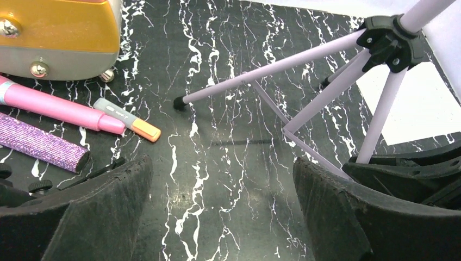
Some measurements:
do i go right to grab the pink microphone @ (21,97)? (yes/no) no
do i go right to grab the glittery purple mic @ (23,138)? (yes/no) no
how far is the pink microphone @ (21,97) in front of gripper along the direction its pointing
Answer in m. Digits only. 0.175
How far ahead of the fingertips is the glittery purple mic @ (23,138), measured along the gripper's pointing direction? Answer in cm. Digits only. 11.5
